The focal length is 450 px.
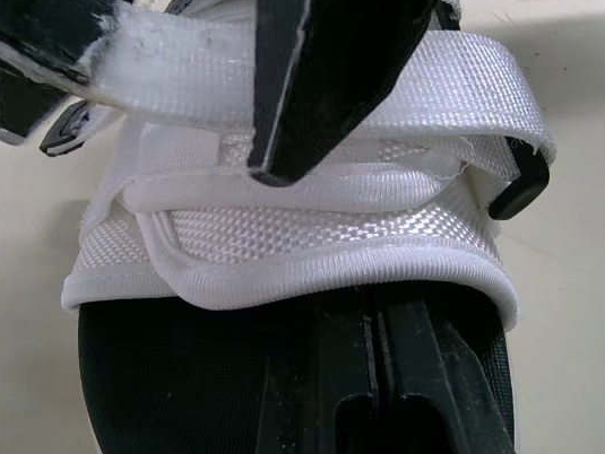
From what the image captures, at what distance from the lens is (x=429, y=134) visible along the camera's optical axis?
7.5cm

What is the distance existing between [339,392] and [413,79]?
52 millimetres

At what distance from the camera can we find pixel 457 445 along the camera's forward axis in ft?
0.18

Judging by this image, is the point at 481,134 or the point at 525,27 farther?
the point at 525,27

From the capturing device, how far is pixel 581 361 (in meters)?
0.10

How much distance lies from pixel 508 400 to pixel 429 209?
39mm

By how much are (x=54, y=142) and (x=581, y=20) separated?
0.839 ft

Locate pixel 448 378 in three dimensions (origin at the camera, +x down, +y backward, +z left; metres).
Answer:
(0.021, -0.060, -0.020)

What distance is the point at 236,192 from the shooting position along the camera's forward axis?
3.13 inches

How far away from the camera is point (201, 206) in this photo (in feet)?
0.28

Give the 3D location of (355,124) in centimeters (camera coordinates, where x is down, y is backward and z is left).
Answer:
(-1.4, -6.0, -0.7)

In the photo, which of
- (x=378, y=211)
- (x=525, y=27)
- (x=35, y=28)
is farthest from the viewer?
(x=525, y=27)

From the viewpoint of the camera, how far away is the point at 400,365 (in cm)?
6.0

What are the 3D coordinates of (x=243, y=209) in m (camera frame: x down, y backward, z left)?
(-0.003, -0.081, 0.011)

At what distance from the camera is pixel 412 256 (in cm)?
7.1

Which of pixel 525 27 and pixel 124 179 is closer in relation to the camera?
pixel 124 179

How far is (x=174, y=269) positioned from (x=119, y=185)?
0.094ft

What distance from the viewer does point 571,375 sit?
0.333ft

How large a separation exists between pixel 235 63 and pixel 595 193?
0.13 m

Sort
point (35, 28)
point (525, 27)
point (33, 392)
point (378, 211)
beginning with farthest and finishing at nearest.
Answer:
point (525, 27), point (33, 392), point (378, 211), point (35, 28)

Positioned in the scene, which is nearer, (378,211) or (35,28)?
(35,28)

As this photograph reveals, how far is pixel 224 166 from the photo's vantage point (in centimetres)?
7.9

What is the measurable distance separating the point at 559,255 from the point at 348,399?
0.10 m
